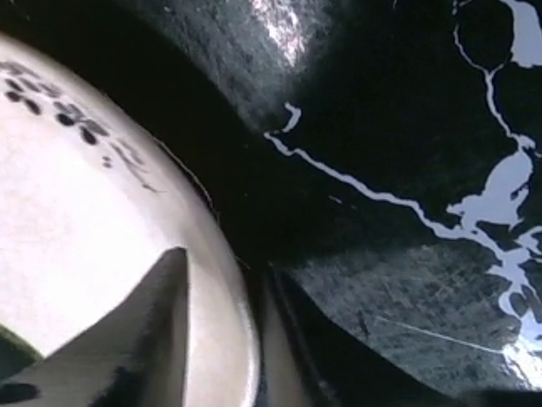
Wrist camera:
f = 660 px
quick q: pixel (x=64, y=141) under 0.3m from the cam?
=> Yes
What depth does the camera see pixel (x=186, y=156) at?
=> About 0.148m
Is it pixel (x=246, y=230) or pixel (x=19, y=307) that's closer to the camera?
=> Pixel (x=246, y=230)
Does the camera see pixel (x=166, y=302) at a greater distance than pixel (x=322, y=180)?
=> No
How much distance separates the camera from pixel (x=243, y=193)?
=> About 0.149m
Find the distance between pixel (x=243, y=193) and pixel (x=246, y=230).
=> About 0.010m
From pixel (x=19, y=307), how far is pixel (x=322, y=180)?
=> About 0.099m
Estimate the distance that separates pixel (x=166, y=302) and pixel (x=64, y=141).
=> About 0.049m
